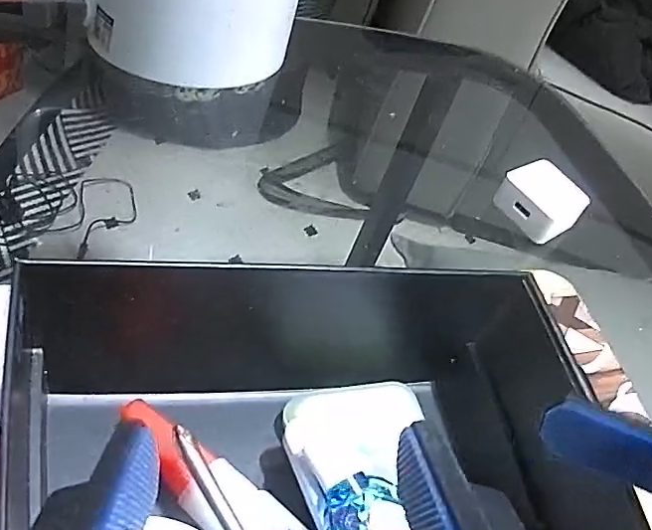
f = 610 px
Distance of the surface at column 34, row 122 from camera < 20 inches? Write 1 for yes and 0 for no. 1
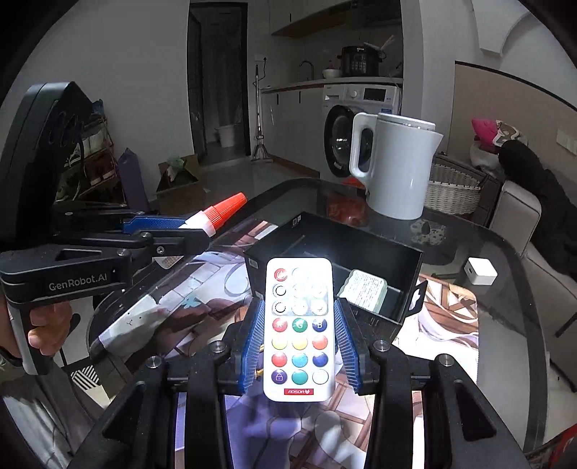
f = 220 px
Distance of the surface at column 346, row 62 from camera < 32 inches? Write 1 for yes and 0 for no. 0
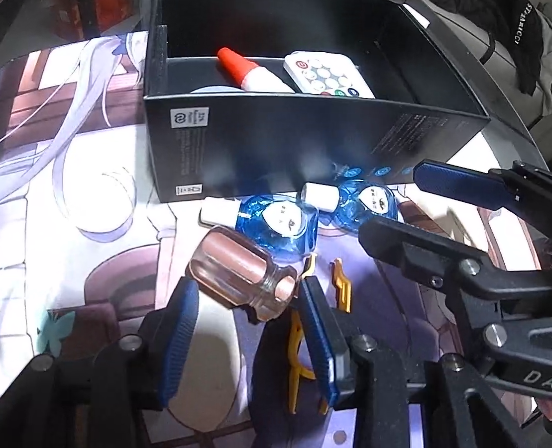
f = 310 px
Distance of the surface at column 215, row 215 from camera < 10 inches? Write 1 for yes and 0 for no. 1
